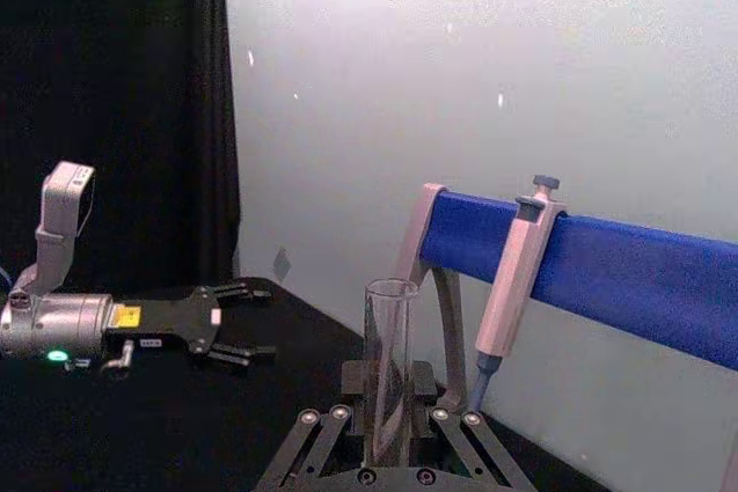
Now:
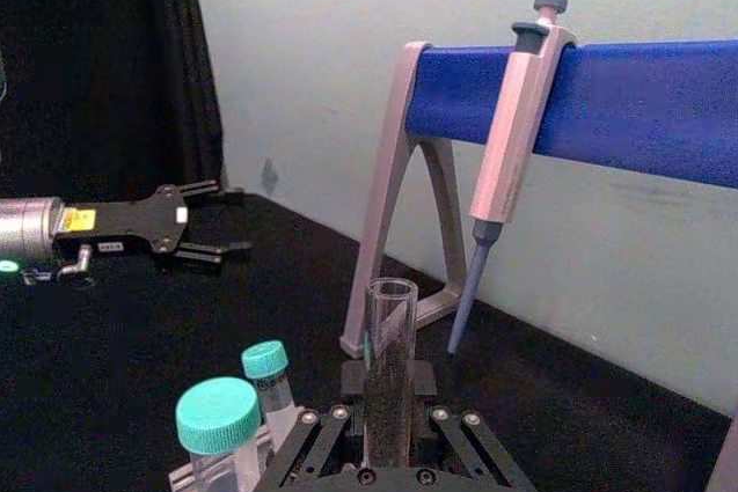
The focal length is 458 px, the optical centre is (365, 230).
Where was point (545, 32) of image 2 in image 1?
[541, 207]
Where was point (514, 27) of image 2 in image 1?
[518, 200]
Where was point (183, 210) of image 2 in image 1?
[217, 311]
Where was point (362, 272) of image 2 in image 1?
hidden
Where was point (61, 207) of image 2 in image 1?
[111, 304]
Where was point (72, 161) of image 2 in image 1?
[98, 237]
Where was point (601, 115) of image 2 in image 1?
[587, 275]
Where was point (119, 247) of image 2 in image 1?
[158, 343]
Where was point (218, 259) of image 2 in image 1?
[246, 362]
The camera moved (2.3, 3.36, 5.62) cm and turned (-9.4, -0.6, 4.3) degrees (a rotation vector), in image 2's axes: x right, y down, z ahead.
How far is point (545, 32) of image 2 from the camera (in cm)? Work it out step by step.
In image 1: (541, 207)
Lens distortion: small
Without the rotation = (541, 207) rotated by (9.4, 0.6, -4.3) degrees = (546, 116)
Shift in y = 116 - 32 = 84 px
Pixels from centre = 116 - 230 = -114 px
Depth = (focal length * move down - pixels from centre * move ahead) / shift = (458 * 3.36 - (-114) * 5.62) / 84 = (1538.88 - (-640.68)) / 84 = 2179.56 / 84 = 25.9 cm
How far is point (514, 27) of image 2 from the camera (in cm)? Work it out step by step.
In image 1: (518, 200)
Lens distortion: small
Without the rotation = (518, 200) rotated by (9.4, 0.6, -4.3) degrees = (522, 111)
Shift in y = 111 - 27 = 84 px
Pixels from centre = 111 - 230 = -119 px
Depth = (focal length * move down - pixels from centre * move ahead) / shift = (458 * 3.36 - (-119) * 5.62) / 84 = (1538.88 - (-668.78)) / 84 = 2207.66 / 84 = 26.3 cm
